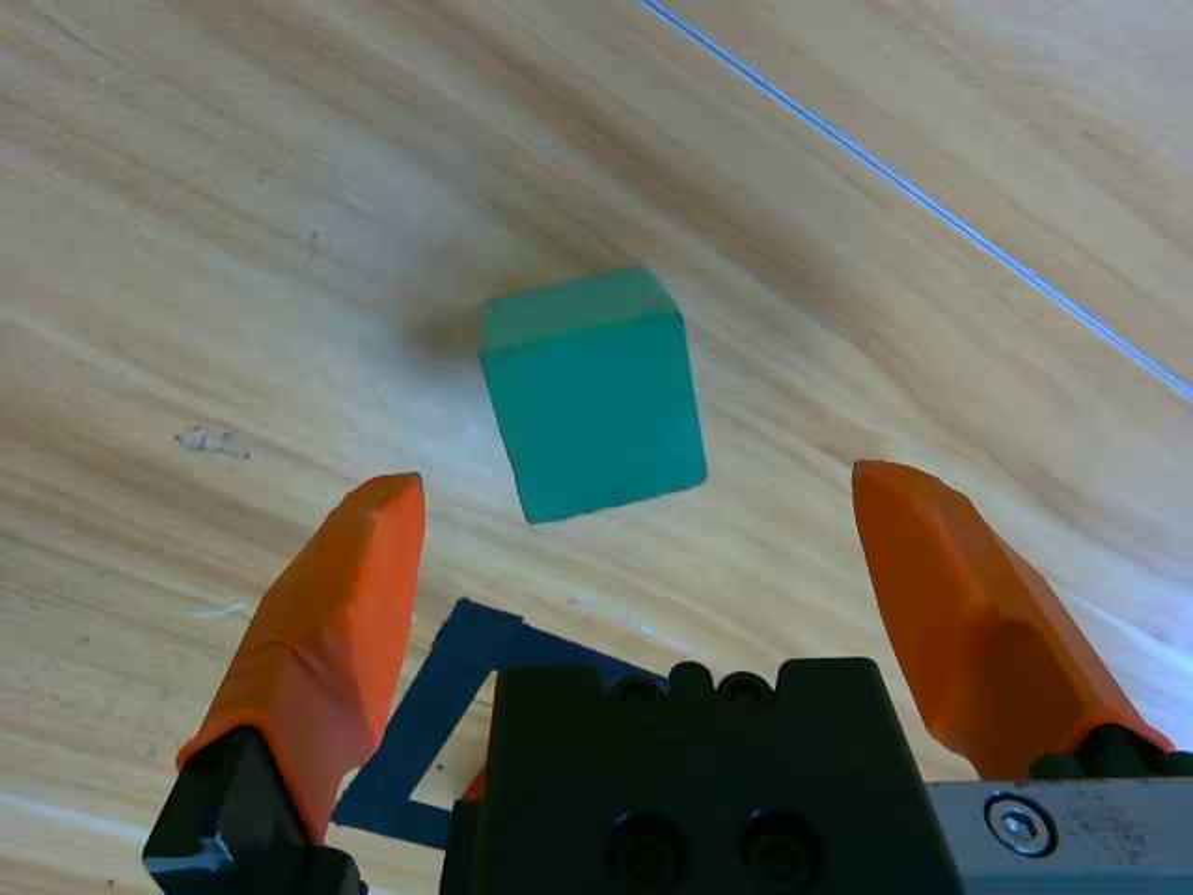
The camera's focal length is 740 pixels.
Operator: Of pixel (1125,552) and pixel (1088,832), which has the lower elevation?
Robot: The one that's lower is pixel (1125,552).
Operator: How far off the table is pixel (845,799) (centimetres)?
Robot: Pixel (845,799) is 13.5cm above the table.
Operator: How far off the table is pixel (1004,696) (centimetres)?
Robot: Pixel (1004,696) is 11.1cm above the table.
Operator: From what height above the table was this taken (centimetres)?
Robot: The camera is 17.7cm above the table.
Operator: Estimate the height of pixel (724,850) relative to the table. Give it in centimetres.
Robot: Pixel (724,850) is 13.9cm above the table.
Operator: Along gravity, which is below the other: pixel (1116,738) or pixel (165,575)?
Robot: The one that's lower is pixel (165,575).
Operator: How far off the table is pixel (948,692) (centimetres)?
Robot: Measured up from the table, pixel (948,692) is at 10.2cm.
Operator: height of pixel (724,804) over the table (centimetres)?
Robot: Pixel (724,804) is 13.5cm above the table.
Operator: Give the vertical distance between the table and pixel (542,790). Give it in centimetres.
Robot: Relative to the table, the height of pixel (542,790) is 13.1cm.
